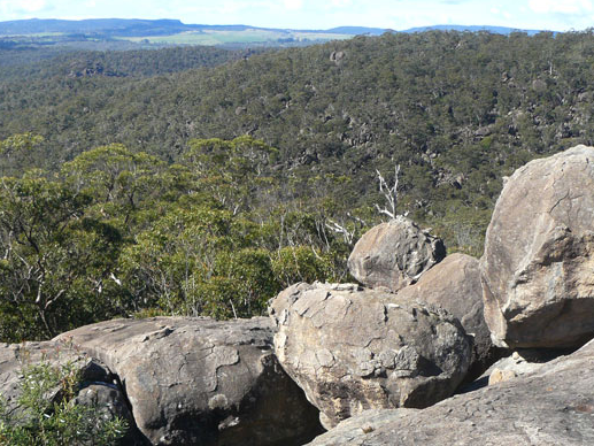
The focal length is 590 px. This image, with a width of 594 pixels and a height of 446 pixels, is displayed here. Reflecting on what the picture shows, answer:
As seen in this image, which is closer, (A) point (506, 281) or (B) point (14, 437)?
(B) point (14, 437)

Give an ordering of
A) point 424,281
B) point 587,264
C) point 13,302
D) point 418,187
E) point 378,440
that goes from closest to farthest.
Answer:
point 378,440
point 587,264
point 424,281
point 13,302
point 418,187

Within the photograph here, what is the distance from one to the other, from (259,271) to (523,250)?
1299 cm

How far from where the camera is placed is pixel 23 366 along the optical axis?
11.0 m

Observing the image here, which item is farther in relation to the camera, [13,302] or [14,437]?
[13,302]

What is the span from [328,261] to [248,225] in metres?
6.81

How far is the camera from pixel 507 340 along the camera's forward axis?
11.4m

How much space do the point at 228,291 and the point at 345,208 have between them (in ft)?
79.6

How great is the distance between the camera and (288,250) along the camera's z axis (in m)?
23.3

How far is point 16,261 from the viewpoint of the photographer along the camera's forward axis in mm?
22777

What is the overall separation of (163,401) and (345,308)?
12.8ft

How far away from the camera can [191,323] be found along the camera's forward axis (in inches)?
527

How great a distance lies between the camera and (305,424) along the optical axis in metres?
12.4

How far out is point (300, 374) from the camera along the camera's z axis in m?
11.4

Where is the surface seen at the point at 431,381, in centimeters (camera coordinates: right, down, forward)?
(238, 282, 1079)

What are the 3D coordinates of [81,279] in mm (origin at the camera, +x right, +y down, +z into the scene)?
(-7880, 2077, 21243)

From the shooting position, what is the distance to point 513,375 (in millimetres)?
11226

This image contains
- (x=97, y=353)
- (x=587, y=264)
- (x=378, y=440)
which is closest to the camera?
(x=378, y=440)

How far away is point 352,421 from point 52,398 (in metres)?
5.16

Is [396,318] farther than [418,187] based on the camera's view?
No

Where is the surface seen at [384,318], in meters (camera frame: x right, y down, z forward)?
(1.60, 1.77, 11.09)

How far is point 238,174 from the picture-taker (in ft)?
166

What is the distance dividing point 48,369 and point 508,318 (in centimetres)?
805
